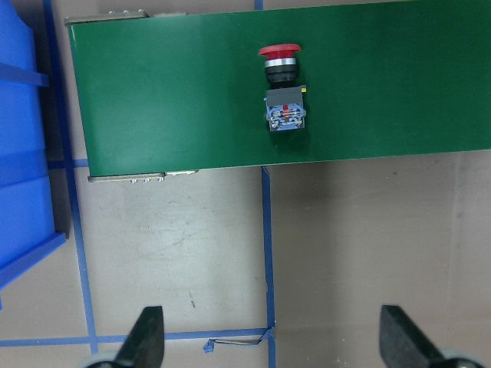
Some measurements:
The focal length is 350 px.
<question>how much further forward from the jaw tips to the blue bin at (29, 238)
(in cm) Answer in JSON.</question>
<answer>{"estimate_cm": 22.1}</answer>
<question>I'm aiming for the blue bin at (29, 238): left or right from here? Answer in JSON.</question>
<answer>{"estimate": "left"}</answer>
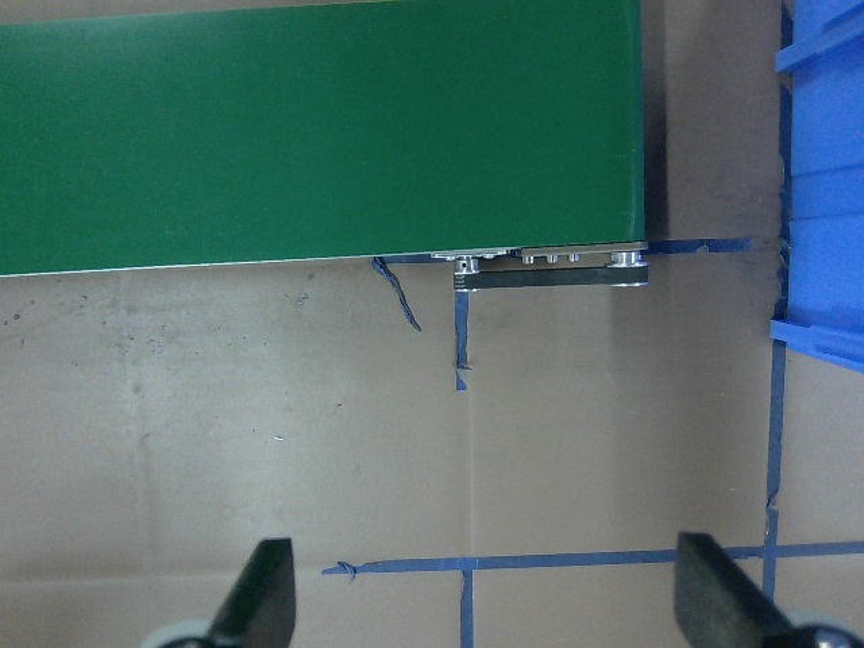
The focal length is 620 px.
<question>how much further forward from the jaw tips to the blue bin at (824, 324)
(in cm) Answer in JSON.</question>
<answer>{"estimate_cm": 25.3}</answer>
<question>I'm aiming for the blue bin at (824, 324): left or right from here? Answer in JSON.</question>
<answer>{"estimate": "right"}</answer>
